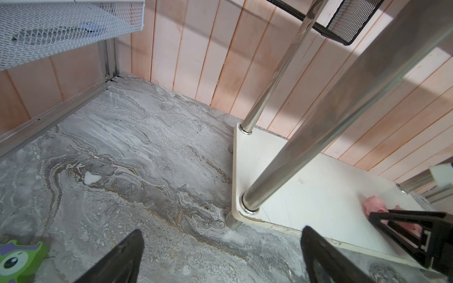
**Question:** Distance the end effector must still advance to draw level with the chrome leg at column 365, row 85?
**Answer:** ~4.5 centimeters

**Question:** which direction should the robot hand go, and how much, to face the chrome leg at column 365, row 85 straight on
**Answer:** 9.3 centimeters to the right, 7.4 centimeters up

